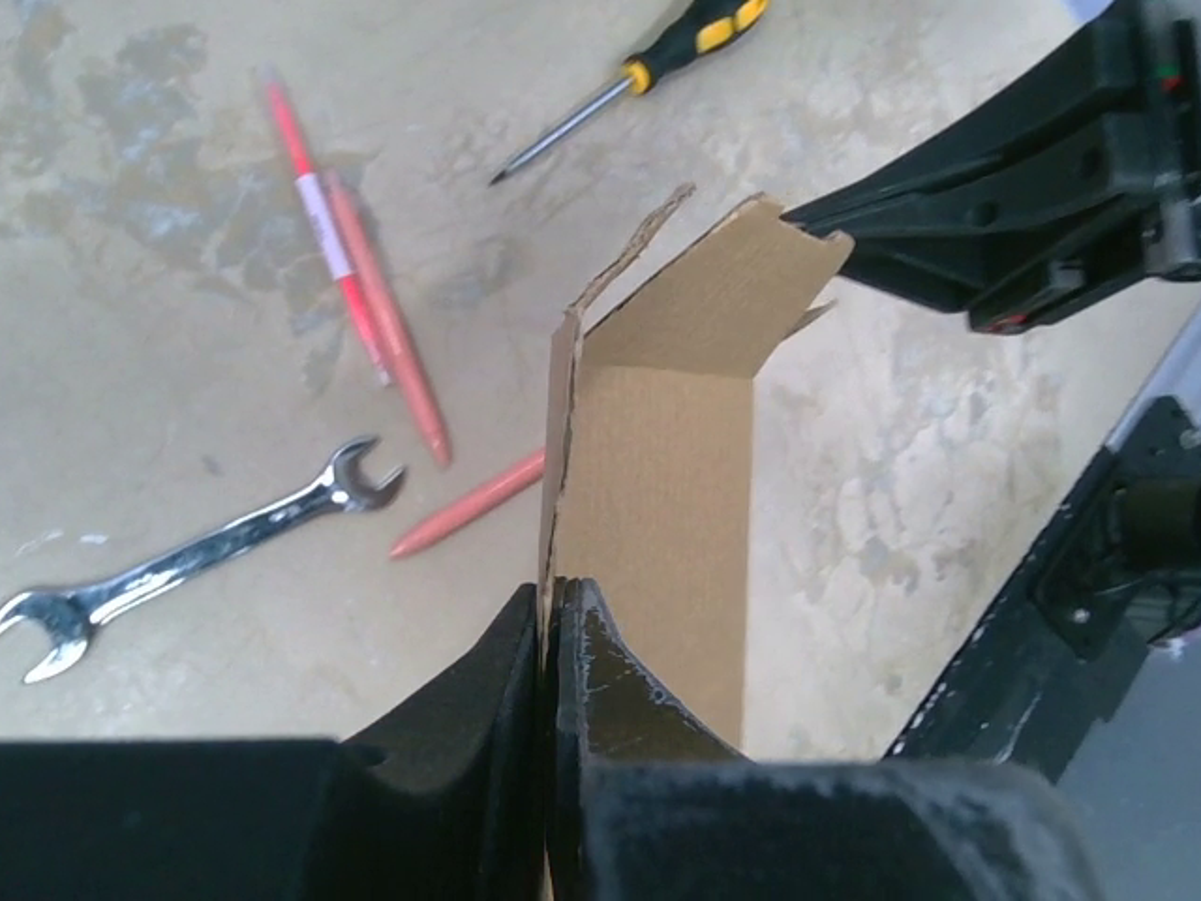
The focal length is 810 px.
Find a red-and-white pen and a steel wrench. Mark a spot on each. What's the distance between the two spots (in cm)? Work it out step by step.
Red-and-white pen: at (306, 183), depth ≈ 36.2 cm
Steel wrench: at (74, 609), depth ≈ 32.3 cm
Difference in the image plane ≈ 20.2 cm
Depth difference = 36.2 − 32.3 = 3.9 cm
Total distance = √(difference in the image plane² + depth difference²) = √(20.2² + 3.9²) = 20.6 cm
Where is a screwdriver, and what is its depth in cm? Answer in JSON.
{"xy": [687, 38], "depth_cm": 42.8}
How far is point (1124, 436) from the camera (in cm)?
56.4
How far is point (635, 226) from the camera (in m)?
0.433
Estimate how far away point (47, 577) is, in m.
0.323
